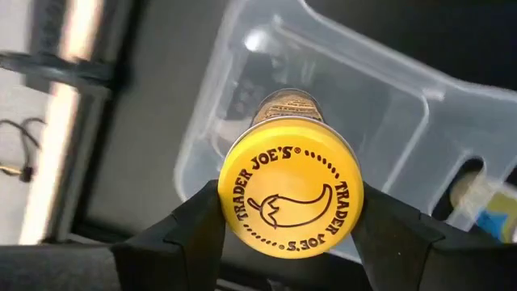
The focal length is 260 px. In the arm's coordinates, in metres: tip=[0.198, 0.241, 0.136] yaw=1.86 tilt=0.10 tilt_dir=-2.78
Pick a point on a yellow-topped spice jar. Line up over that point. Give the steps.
Yellow-topped spice jar: at (292, 198)
Where the gripper would land: (285, 193)
Error right in the picture ≈ 0.001 m
Error up in the picture ≈ 0.009 m
Picture right, in the arm's axes = (cos(yaw), sin(yaw)) = (cos(1.86), sin(1.86)) = (-0.285, 0.958)
Picture up, in the arm's axes = (-sin(yaw), cos(yaw)) = (-0.958, -0.285)
Move = error right * picture right + error up * picture up = 0.001 * (-0.285, 0.958) + 0.009 * (-0.958, -0.285) = (-0.009, -0.002) m
Target = tip + move = (0.198, 0.241) + (-0.009, -0.002) = (0.189, 0.239) m
Length of the move = sqrt((-0.009)^2 + (-0.002)^2) = 0.009 m
Already lined up (within 0.02 m)? 0.009 < 0.02, so yes
